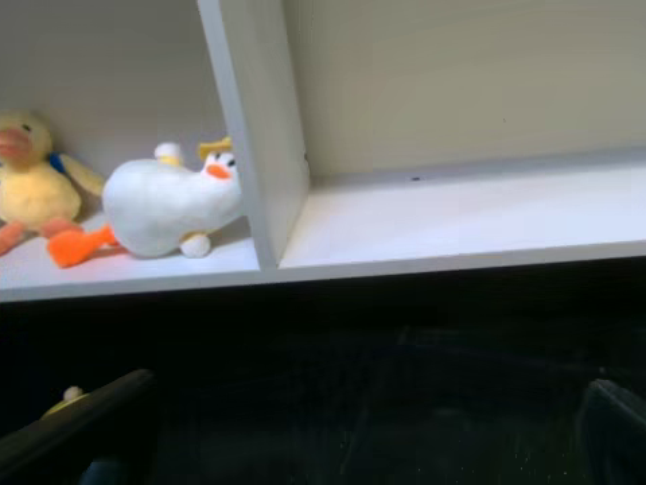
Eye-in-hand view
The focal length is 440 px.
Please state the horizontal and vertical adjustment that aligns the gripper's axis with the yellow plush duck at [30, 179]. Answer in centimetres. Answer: 31.7 left / 6.2 down
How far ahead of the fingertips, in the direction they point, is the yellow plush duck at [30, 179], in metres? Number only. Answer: 0.301
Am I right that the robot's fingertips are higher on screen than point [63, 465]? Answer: yes
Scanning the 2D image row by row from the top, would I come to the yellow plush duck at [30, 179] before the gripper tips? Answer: yes
